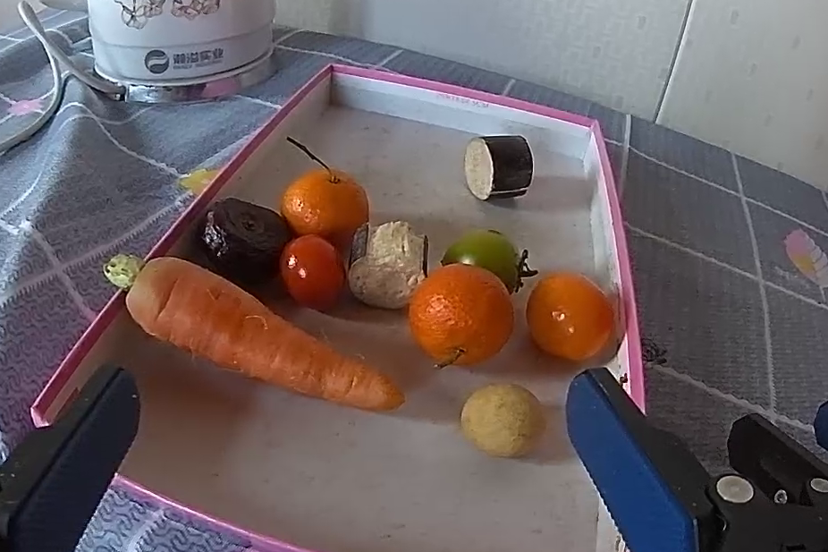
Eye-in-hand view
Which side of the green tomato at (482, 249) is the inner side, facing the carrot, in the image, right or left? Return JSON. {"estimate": "left"}
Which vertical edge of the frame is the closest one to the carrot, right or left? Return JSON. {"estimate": "left"}
